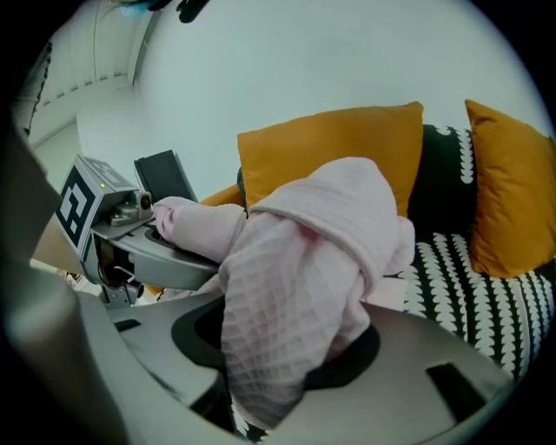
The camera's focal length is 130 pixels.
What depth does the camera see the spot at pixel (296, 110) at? 0.373 m
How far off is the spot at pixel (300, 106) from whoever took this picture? 0.359 m
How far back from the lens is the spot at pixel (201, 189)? 1.020 m
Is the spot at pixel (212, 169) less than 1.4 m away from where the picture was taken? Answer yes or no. yes
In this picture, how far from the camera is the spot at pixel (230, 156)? 0.645 m
